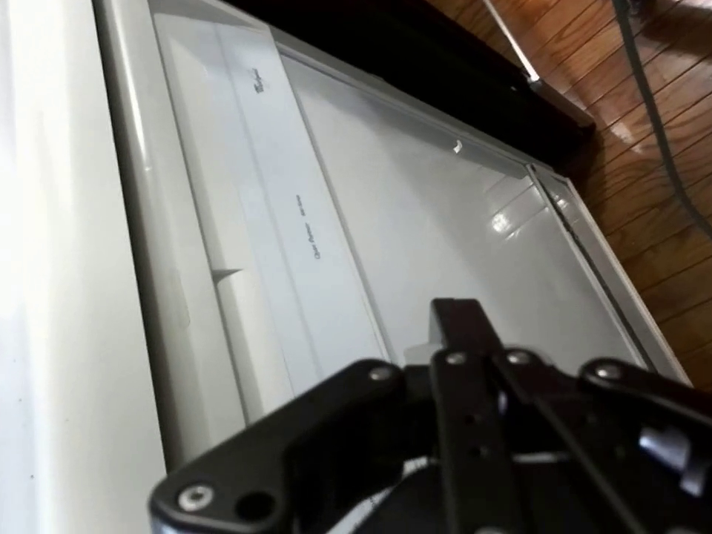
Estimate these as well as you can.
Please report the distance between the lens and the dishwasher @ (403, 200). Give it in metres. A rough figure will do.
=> 0.50
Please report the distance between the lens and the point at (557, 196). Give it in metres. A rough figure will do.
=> 0.87
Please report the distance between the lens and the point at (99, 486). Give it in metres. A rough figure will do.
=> 0.19
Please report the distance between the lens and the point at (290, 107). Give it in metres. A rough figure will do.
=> 0.45
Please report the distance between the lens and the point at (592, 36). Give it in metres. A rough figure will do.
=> 1.07
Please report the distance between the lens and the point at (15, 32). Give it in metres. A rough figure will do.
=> 0.30
